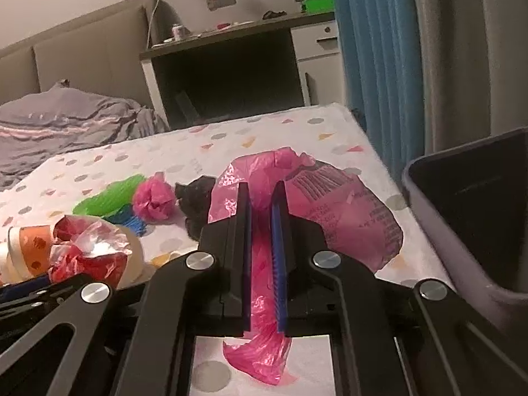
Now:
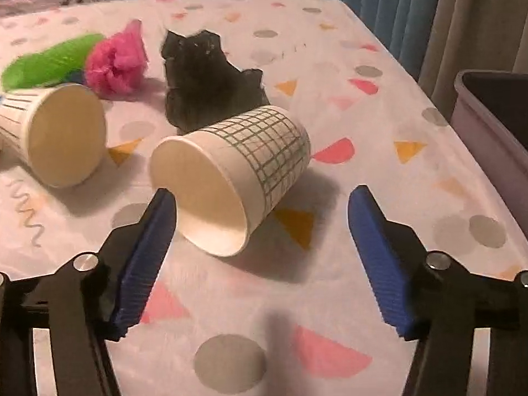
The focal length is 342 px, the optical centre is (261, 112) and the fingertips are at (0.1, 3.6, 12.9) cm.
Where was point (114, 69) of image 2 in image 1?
[152, 204]
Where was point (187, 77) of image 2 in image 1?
[192, 210]
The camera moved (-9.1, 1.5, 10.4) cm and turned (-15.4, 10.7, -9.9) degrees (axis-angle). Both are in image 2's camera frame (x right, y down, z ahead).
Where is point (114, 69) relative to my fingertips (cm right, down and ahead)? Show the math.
Same point in image 1: (152, 204)
Lens distortion: large, but it has little effect on this depth
With the camera's turn undone = (152, 204) rotated by (15.4, -10.7, 9.9) degrees = (73, 87)
Parallax in x = 73 - 114 = -41 px
Pixels from centre = 73 - 261 = -188 px
Depth = (focal length × move right - pixels from centre × move ahead) / parallax = (342 × (-9.1) - (-188) × 10.4) / (-41) = (-3112.2 - (-1955.2)) / (-41) = -1157 / (-41) = 28.2 cm
Right of the camera ≈ -13.0 cm
Down from the camera ≈ -3.7 cm
Offset = (right, down, depth) - fingertips = (-13.0, -3.7, 28.2) - (0.1, 3.6, 12.9) = (-13.1, -7.3, 15.3) cm
Between the fingers? no
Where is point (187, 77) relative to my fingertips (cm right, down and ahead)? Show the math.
Same point in image 1: (192, 210)
Lens distortion: small
With the camera's turn undone = (192, 210) rotated by (15.4, -10.7, 9.9) degrees = (117, 100)
Parallax in x = 117 - 187 = -70 px
Pixels from centre = 117 - 261 = -144 px
Depth = (focal length × move right - pixels from centre × move ahead) / parallax = (342 × (-9.1) - (-144) × 10.4) / (-70) = (-3112.2 - (-1497.6)) / (-70) = -1614.6 / (-70) = 23.1 cm
Right of the camera = (x - centre x) × depth / focal length = (187 - 261) × 23.1 / 342 = -5.0 cm
Down from the camera = (y - centre y) × depth / focal length = (77 - 112) × 23.1 / 342 = -2.4 cm
Offset = (right, down, depth) - fingertips = (-5.0, -2.4, 23.1) - (0.1, 3.6, 12.9) = (-5.1, -6.0, 10.2) cm
Between the fingers? no
